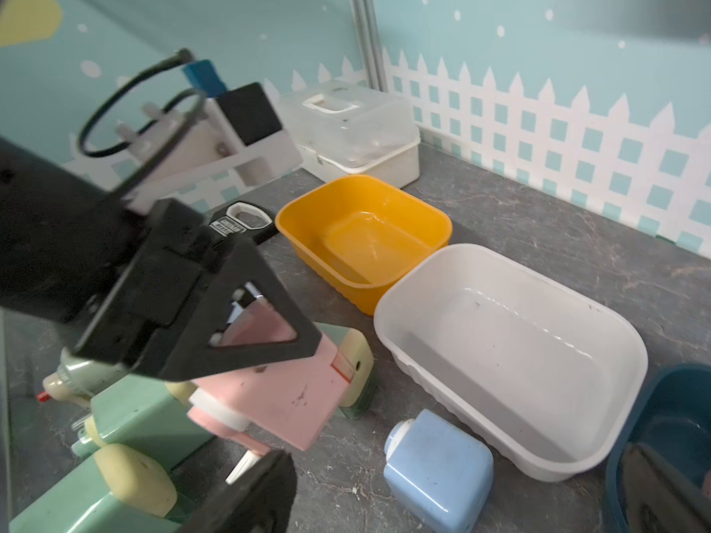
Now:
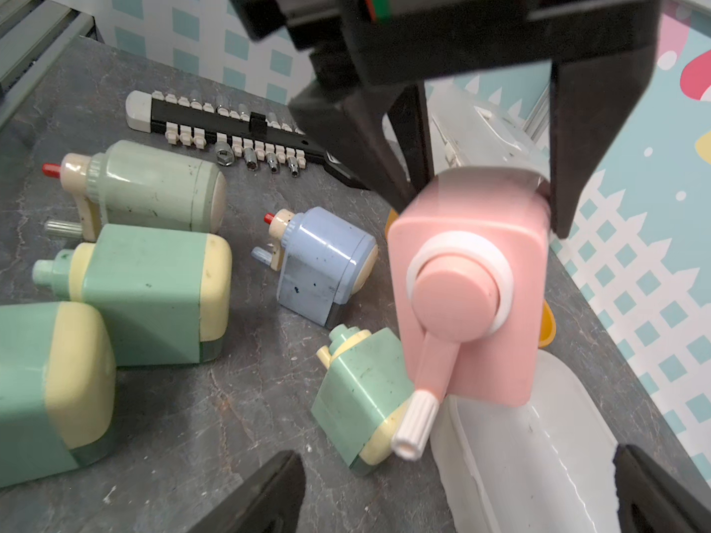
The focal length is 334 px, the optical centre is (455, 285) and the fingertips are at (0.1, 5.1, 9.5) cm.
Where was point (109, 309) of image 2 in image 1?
[128, 438]
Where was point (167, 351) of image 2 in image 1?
[189, 438]
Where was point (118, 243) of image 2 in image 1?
[104, 402]
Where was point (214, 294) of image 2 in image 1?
[180, 386]
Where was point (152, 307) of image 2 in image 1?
[150, 420]
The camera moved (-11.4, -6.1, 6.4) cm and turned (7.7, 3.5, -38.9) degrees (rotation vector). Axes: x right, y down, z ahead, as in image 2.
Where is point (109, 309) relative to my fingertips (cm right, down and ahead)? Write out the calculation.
Match in image 1: (128, 438)
Lens distortion: small, but non-square pixels can throw off triangulation
Depth by eye ≈ 18.2 cm
Right of the camera = (x - centre x) * depth / focal length = (109 - 455) * 18.2 / 334 = -18.9 cm
Down from the camera = (y - centre y) * depth / focal length = (309 - 285) * 18.2 / 334 = 1.3 cm
From the fingertips = (right, down, depth) - fingertips = (-18.9, 1.3, 18.2) - (0.1, 5.1, 9.5) = (-19.0, -3.8, 8.7) cm
Between the fingers? no
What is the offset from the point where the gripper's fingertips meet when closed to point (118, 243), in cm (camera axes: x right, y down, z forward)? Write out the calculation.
Match in image 1: (104, 402)
Lens distortion: small, but non-square pixels can throw off triangulation
Depth by eye ≈ 19.1 cm
Right of the camera ≈ -19.3 cm
Down from the camera ≈ -2.2 cm
From the fingertips = (right, down, depth) - fingertips = (-19.3, -2.2, 19.1) - (0.1, 5.1, 9.5) = (-19.4, -7.3, 9.6) cm
Between the fingers? no
